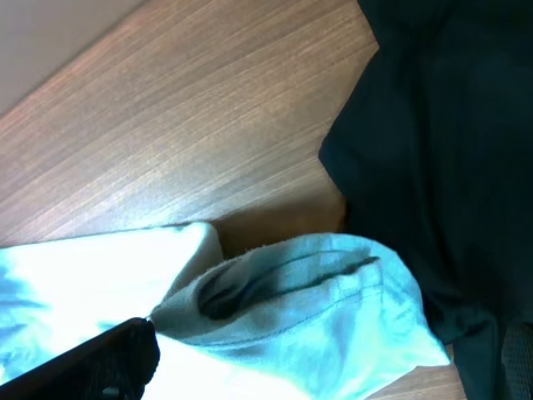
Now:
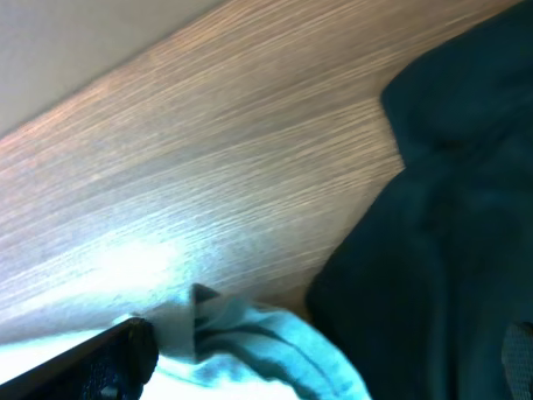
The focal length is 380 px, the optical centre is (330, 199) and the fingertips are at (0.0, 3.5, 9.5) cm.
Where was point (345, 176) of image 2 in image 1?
[338, 64]
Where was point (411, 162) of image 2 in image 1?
[383, 44]
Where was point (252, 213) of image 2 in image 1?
[270, 104]
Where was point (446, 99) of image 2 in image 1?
out of view
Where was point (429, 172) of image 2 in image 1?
[397, 48]
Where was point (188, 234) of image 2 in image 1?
[222, 128]
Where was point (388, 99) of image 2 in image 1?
[363, 0]
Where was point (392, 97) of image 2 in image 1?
out of view
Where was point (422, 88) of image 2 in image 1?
out of view
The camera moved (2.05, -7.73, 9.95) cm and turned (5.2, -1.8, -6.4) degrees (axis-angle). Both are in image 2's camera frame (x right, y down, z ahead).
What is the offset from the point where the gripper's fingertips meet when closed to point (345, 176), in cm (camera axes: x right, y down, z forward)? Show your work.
Same point in image 1: (338, 64)
Lens distortion: small
Corrected for the turn = (338, 64) rotated by (-5.2, 1.8, 6.4) degrees = (362, 104)
Parallax in y = 104 − 176 = -72 px
Pixels from centre = 104 − 199 = -95 px
Depth = (focal length × move down − pixels from centre × move ahead) ÷ parallax = (380 × (-7.73) − (-95) × 9.95) ÷ (-72) = (-2937.4 − (-945.25)) ÷ (-72) = -1992.15 ÷ (-72) = 27.7 cm
Right of the camera = (x − centre x) × depth ÷ focal length = (345 − 330) × 27.7 ÷ 380 = 1.1 cm
Down from the camera = (y − centre y) × depth ÷ focal length = (176 − 199) × 27.7 ÷ 380 = -1.7 cm
From the fingertips = (right, down, depth) − fingertips = (1.1, -1.7, 27.7) − (0.0, 3.5, 9.5) = (1.1, -5.2, 18.2) cm
Is that point where the fingertips would close? no
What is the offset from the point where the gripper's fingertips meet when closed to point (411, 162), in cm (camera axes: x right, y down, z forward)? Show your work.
Same point in image 1: (383, 44)
Lens distortion: small
Corrected for the turn = (383, 44) rotated by (-5.2, 1.8, 6.4) degrees = (408, 89)
Parallax in y = 89 − 162 = -73 px
Pixels from centre = 89 − 199 = -110 px
Depth = (focal length × move down − pixels from centre × move ahead) ÷ parallax = (380 × (-7.73) − (-110) × 9.95) ÷ (-73) = (-2937.4 − (-1094.5)) ÷ (-73) = -1842.9 ÷ (-73) = 25.2 cm
Right of the camera = (x − centre x) × depth ÷ focal length = (411 − 330) × 25.2 ÷ 380 = 5.4 cm
Down from the camera = (y − centre y) × depth ÷ focal length = (162 − 199) × 25.2 ÷ 380 = -2.5 cm
From the fingertips = (right, down, depth) − fingertips = (5.4, -2.5, 25.2) − (0.0, 3.5, 9.5) = (5.4, -6.0, 15.7) cm
Is that point where the fingertips would close? no
